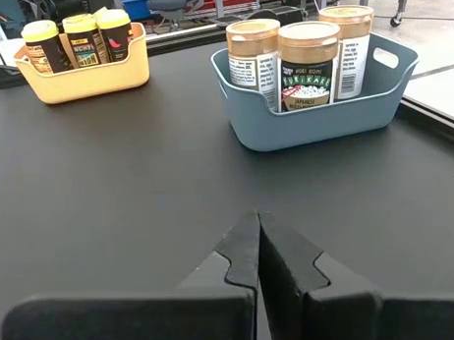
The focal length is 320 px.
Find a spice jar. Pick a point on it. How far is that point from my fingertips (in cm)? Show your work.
Where the fingertips would meet: at (261, 222), depth ≈ 10.9 cm
Spice jar: at (308, 38), depth ≈ 28.5 cm
Ahead = object depth − fingertip depth = 28.5 − 10.9 = 17.6 cm
Right of the fingertips ≈ 6.0 cm
Down from the fingertips ≈ -13.5 cm
Straight-line distance = √(ahead² + right² + down²) = √(17.6² + 6.0² + (-13.5)²) = 23.0 cm
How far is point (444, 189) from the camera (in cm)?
27.3
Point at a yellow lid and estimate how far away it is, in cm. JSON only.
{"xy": [38, 30], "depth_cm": 46.3}
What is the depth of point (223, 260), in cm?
6.8
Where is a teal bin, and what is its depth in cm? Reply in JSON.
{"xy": [270, 131], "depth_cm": 31.9}
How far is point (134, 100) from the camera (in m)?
0.494
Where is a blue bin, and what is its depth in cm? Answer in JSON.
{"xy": [141, 13], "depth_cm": 358.8}
